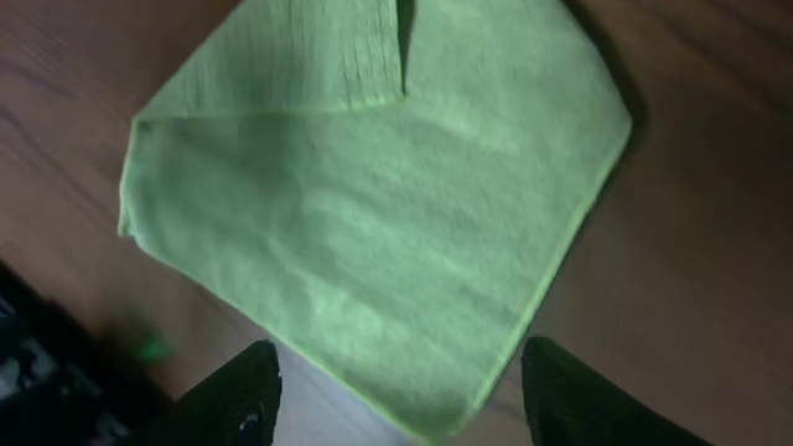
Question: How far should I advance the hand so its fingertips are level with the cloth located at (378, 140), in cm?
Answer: 16.3 centimeters

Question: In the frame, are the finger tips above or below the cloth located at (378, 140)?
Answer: below

